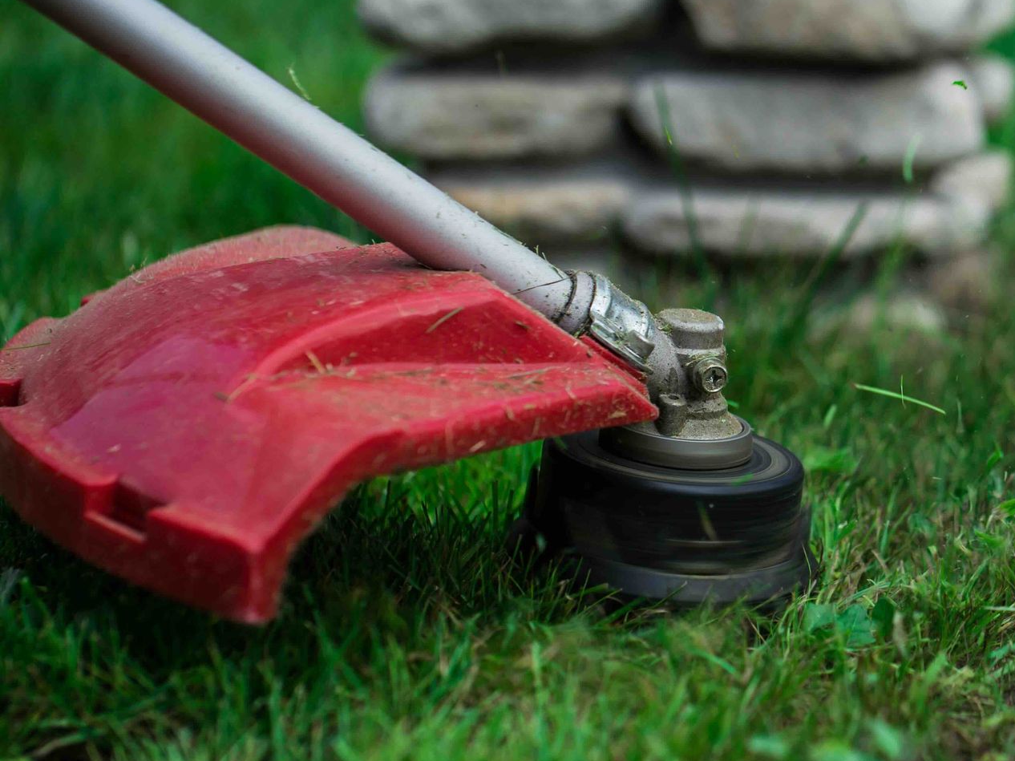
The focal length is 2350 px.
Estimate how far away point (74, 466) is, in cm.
85.9
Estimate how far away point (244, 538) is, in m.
0.82
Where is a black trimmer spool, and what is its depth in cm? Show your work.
Position in the image: (670, 520)
Edges: (525, 502), (808, 536)
Span in pixels = sqrt((808 - 525)^2 + (536 - 502)^2) = 285 px
Real span: about 11.6 cm
Depth = focal length * real span / span in pixels = 2350 * 11.6 / 285 = 95.6 cm
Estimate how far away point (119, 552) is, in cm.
84.4
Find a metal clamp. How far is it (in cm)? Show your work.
Position in the image: (622, 323)
Edges: (593, 276), (650, 371)
Span in pixels = sqrt((650 - 593)^2 + (371 - 276)^2) = 111 px
Real span: about 4.5 cm
Depth = focal length * real span / span in pixels = 2350 * 4.5 / 111 = 95.3 cm
